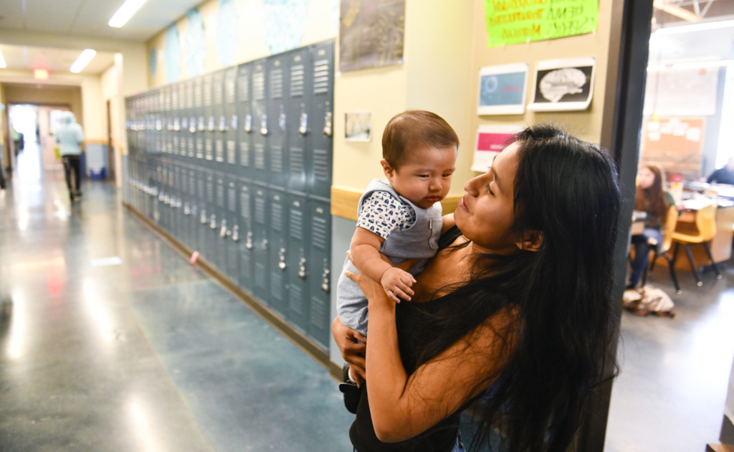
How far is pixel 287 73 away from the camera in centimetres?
328

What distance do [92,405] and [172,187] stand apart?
4.02 metres

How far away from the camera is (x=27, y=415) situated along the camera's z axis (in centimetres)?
237

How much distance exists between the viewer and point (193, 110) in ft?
16.8

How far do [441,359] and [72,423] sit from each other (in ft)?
7.38

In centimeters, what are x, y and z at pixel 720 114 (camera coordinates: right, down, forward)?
(640, -202, 852)

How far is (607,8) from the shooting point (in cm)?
171

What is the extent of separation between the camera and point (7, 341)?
3.19 m

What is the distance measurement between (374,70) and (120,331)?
2588mm

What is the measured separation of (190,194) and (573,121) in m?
4.62

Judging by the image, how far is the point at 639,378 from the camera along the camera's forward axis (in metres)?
2.99

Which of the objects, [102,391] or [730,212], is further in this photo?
[730,212]

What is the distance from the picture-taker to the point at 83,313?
3695 millimetres

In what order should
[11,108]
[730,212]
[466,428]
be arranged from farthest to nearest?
[11,108], [730,212], [466,428]

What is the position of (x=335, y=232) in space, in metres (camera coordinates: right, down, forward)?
(-0.19, 0.04, 2.81)

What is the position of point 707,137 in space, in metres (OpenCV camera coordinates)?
(6.31, -1.64, 8.72)

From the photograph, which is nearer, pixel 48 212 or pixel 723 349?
pixel 723 349

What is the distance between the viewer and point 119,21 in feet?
20.5

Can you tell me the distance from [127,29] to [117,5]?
4.47 feet

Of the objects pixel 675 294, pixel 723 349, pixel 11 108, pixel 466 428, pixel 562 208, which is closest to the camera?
pixel 562 208

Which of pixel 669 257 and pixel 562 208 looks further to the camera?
pixel 669 257

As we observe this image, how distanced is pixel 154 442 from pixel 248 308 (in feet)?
5.82

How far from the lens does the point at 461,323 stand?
893 millimetres
